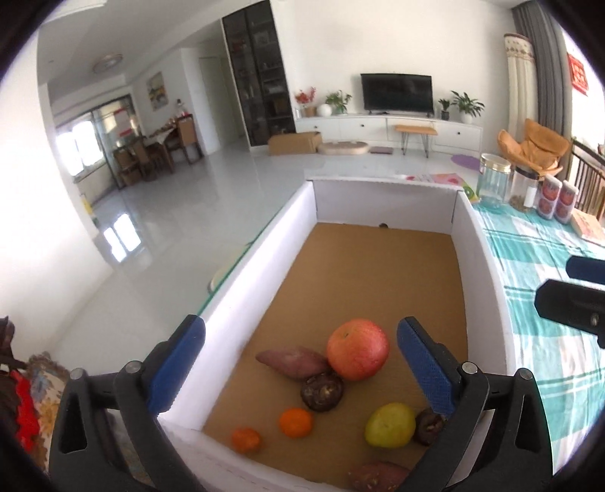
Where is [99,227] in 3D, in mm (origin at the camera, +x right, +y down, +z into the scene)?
(-2834, -327, 2403)

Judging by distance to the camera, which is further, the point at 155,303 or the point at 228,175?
the point at 228,175

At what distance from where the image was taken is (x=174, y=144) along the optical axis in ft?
10.706

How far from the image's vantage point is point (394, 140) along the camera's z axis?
7.727ft

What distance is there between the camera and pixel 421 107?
6.824ft

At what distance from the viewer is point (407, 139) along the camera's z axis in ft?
7.433

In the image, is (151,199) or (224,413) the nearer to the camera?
(224,413)

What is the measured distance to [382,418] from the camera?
16.0cm

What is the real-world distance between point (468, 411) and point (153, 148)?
14.459 feet

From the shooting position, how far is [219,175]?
265.6 cm

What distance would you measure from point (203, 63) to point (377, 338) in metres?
4.812

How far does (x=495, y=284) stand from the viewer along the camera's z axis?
17.6 cm

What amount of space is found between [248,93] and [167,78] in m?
1.979

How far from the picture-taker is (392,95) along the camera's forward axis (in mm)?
2135

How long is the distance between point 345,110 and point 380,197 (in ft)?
8.777

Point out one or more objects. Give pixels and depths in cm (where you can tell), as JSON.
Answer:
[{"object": "window", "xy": [81, 148]}, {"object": "white box wall", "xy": [261, 246], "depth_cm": 29.2}, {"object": "glossy floor", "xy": [124, 235], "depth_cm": 200.6}]

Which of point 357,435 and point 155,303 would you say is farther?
point 155,303

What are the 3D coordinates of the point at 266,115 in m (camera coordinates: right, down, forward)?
(-0.445, -1.845, 2.804)
